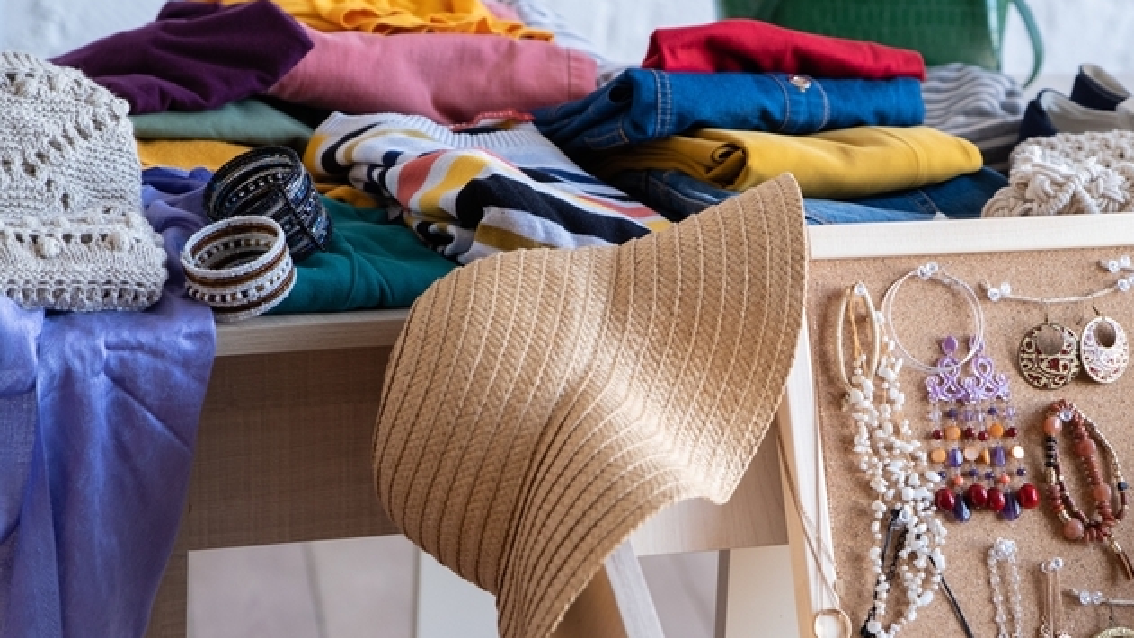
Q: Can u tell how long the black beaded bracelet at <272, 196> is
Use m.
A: Around 0.079 meters, longest side.
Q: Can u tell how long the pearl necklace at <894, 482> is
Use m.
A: Around 0.206 meters, longest side.
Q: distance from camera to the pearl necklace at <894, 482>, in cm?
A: Approximately 142.5 centimeters.
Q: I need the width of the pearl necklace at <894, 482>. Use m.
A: Roughly 0.041 meters.
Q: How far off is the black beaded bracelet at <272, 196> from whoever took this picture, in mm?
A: That's 1456 millimeters.
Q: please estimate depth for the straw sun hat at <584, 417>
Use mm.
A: The camera is 1299 millimeters from the straw sun hat at <584, 417>.
